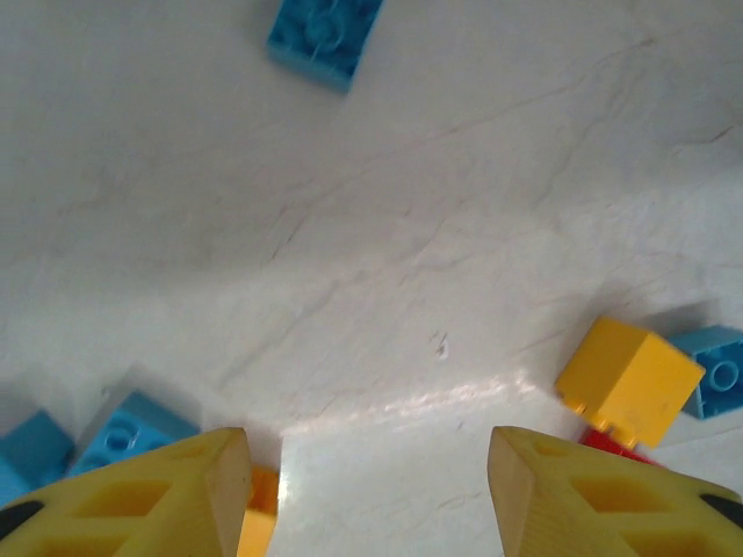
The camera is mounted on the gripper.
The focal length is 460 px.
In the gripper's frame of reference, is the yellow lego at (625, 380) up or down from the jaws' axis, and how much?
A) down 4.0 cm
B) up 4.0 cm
A)

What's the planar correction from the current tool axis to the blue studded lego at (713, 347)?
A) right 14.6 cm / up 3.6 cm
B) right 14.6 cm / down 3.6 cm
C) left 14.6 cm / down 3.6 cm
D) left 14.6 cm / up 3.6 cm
B)

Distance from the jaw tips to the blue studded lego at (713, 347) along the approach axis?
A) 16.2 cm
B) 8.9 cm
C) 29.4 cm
B)

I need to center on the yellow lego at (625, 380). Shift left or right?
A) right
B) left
A)

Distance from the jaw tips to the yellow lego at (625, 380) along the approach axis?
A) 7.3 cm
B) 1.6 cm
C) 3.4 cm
A)

